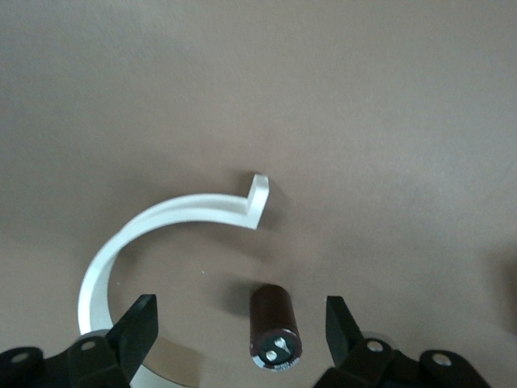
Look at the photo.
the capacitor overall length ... 0.05 m.
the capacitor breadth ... 0.03 m.
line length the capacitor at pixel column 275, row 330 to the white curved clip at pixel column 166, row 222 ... 0.09 m.
